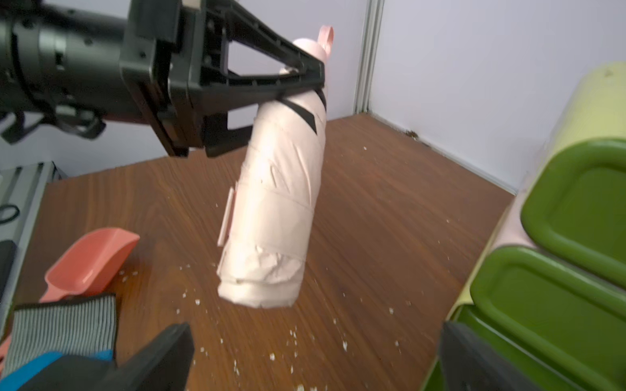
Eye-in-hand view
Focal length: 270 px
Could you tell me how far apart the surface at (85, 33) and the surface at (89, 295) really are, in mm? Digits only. 268
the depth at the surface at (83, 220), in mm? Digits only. 393
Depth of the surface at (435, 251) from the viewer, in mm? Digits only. 391
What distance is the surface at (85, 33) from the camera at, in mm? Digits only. 139
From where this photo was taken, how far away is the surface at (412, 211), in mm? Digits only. 459
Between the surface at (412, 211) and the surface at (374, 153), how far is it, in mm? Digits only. 195
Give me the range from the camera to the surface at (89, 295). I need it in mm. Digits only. 287
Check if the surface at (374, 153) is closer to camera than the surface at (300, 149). no
